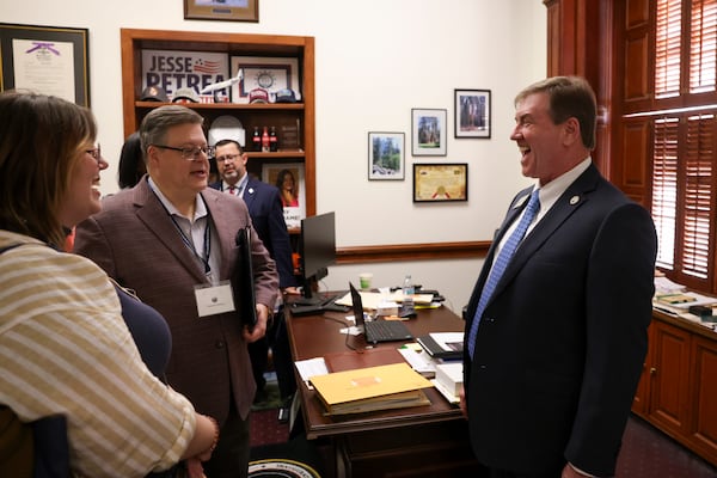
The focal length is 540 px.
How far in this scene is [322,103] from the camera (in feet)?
13.8

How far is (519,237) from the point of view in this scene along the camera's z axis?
1641 millimetres

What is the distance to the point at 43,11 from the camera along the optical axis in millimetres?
3746

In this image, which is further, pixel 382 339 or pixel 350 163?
pixel 350 163

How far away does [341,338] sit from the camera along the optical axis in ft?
8.36

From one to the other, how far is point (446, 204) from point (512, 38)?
1.47m

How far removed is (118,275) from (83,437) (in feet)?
2.81

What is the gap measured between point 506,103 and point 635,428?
2650 millimetres

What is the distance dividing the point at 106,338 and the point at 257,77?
11.9 ft

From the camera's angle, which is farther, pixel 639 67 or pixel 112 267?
pixel 639 67

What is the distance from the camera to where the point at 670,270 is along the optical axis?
337 cm

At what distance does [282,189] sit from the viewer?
429cm

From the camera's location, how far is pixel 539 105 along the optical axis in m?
1.60

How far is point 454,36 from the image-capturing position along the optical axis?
4379 millimetres

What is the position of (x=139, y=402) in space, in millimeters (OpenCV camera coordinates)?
(-359, 267, 886)

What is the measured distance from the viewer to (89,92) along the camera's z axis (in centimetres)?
385

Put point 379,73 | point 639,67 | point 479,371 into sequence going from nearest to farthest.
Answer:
1. point 479,371
2. point 639,67
3. point 379,73

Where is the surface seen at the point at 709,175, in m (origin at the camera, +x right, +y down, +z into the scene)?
(1.96, -0.36, 3.02)

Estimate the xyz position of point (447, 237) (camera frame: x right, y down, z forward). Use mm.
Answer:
(750, -15, 4555)

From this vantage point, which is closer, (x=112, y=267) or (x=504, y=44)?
(x=112, y=267)

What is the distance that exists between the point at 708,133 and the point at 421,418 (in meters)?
2.48

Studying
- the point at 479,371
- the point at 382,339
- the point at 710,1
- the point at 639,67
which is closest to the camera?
the point at 479,371

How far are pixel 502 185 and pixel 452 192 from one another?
46 cm
